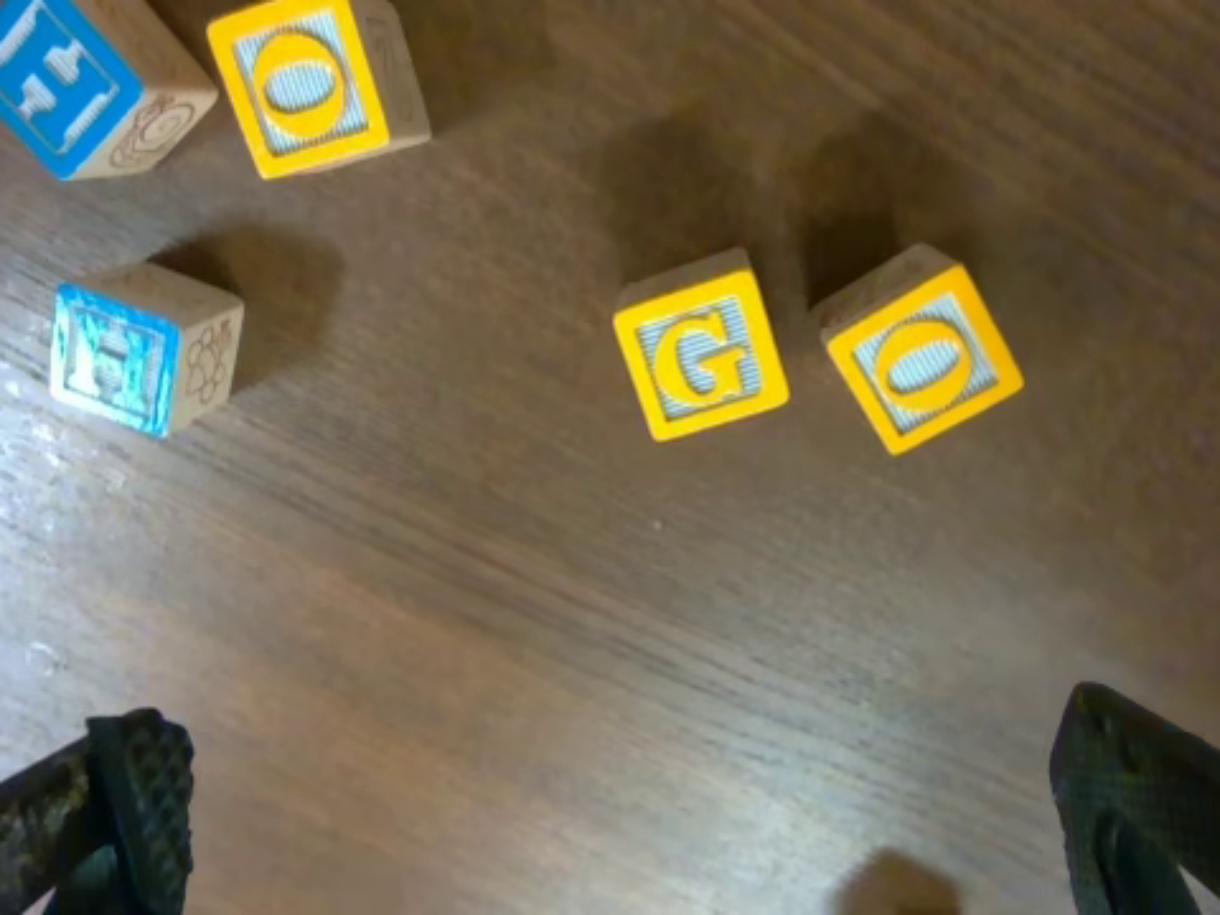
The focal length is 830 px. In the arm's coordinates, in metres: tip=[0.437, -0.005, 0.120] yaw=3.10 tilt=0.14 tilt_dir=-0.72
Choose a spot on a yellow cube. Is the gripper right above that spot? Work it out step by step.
Yellow cube: at (692, 321)
Where the gripper would land: (648, 415)
Error right in the picture ≈ 0.010 m
Error up in the picture ≈ 0.031 m
Picture right, in the arm's axes = (cos(yaw), sin(yaw)) = (cos(3.10), sin(3.10)) = (-0.999, 0.042)
Picture up, in the arm's axes = (-sin(yaw), cos(yaw)) = (-0.042, -0.999)
Move = error right · picture right + error up · picture up = 0.010 · (-0.999, 0.042) + 0.031 · (-0.042, -0.999) = (-0.011, -0.031) m
Goal = tip + move = (0.437, -0.005) + (-0.011, -0.031) = (0.426, -0.036) m
Length of the move = √((-0.011)² + (-0.031)²) = 0.033 m
Lined up (within 0.02 m)? 0.033 ≥ 0.02, so no
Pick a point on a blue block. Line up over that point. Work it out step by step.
Blue block: at (44, 67)
Where the gripper would land: (648, 415)
Error right in the picture ≈ -0.123 m
Error up in the picture ≈ 0.079 m
Picture right, in the arm's axes = (cos(yaw), sin(yaw)) = (cos(3.10), sin(3.10)) = (-0.999, 0.042)
Picture up, in the arm's axes = (-sin(yaw), cos(yaw)) = (-0.042, -0.999)
Move = error right · picture right + error up · picture up = -0.123 · (-0.999, 0.042) + 0.079 · (-0.042, -0.999) = (0.120, -0.084) m
Goal = tip + move = (0.437, -0.005) + (0.120, -0.084) = (0.557, -0.089) m
Length of the move = √(0.120² + (-0.084)²) = 0.146 m
Lined up before moving (within 0.02 m)? 0.146 ≥ 0.02, so no
